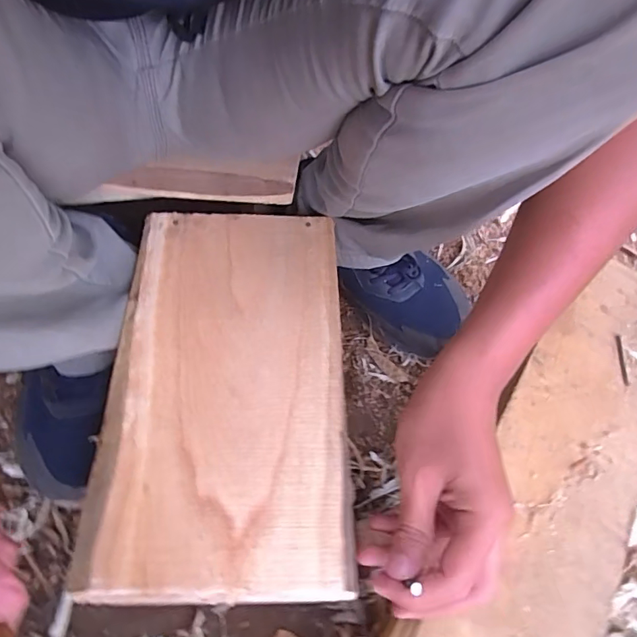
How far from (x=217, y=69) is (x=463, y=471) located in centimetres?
30.5

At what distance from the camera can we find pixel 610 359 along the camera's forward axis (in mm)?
445

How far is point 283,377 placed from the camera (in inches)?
14.59

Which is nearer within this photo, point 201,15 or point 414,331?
point 201,15

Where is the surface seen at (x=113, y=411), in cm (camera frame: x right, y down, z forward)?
(-15.0, 6.8, 35.3)

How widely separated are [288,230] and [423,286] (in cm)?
16.6

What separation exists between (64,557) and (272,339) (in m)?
0.257

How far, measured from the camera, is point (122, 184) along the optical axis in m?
0.468

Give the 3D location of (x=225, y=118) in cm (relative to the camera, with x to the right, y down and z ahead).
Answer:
(-7.1, -15.1, 36.4)

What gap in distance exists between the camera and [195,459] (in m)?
0.332

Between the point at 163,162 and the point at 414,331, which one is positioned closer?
the point at 163,162

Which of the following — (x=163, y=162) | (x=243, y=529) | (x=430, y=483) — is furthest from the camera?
(x=163, y=162)

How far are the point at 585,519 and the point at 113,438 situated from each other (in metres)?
0.354

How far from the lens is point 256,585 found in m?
0.292

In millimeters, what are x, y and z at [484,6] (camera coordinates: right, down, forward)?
(59, -111, 171)

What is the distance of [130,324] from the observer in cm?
39.0

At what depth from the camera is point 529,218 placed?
1.061 ft

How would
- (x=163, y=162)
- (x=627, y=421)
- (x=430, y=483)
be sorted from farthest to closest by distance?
(x=163, y=162)
(x=627, y=421)
(x=430, y=483)

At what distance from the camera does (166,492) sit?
319 mm

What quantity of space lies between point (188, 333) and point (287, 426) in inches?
4.46

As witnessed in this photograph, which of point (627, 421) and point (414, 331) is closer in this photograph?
point (627, 421)

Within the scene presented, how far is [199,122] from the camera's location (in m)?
0.389
